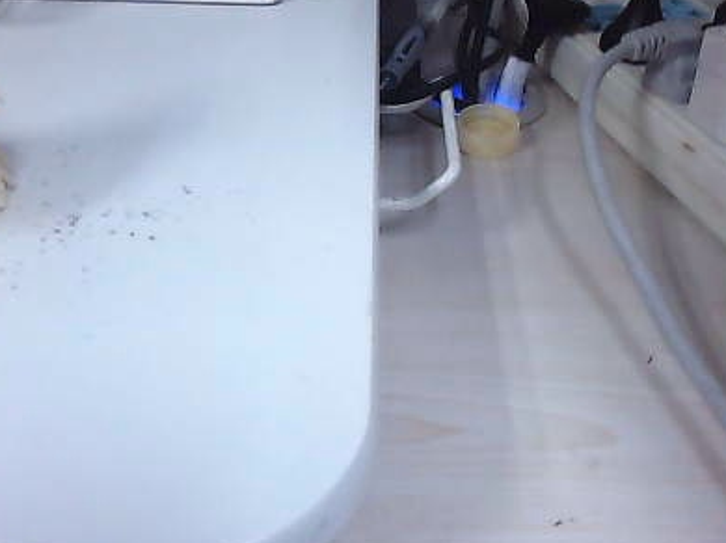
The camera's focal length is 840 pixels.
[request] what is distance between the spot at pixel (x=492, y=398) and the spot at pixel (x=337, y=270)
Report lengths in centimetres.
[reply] roughly 8 centimetres
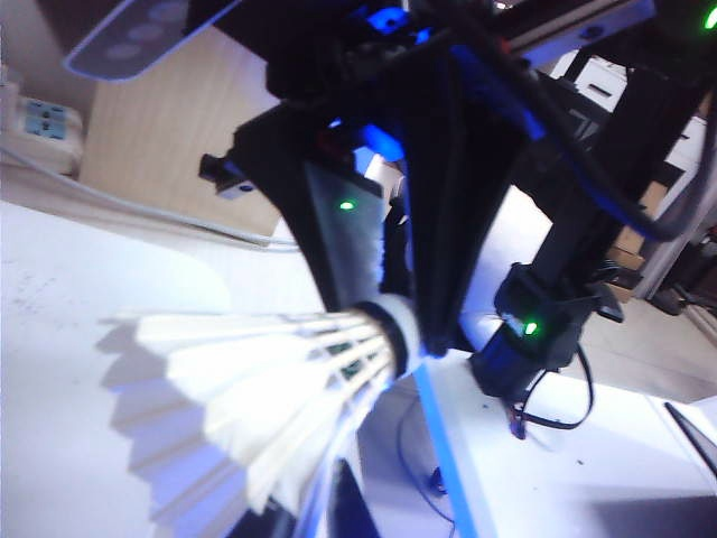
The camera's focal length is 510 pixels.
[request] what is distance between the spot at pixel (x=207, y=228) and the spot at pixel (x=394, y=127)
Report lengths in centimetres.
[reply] roughly 44 centimetres
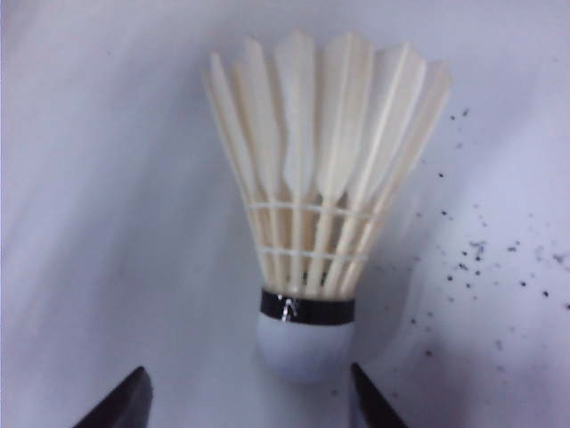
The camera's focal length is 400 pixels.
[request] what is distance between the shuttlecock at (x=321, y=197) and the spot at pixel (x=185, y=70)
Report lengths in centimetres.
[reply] roughly 10 centimetres
